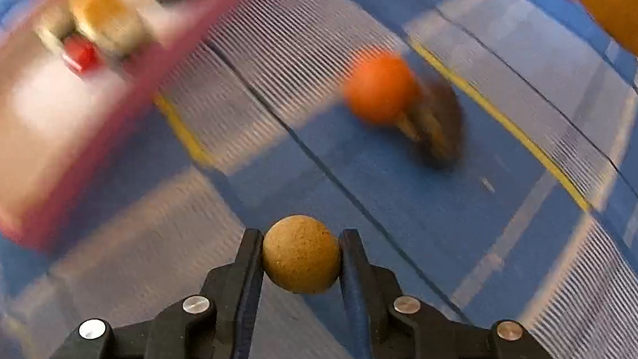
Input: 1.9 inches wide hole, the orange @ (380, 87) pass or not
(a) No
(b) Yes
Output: b
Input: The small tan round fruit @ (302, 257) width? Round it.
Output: 1 inch.
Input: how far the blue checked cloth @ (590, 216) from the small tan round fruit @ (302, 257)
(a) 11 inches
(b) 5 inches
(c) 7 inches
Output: c
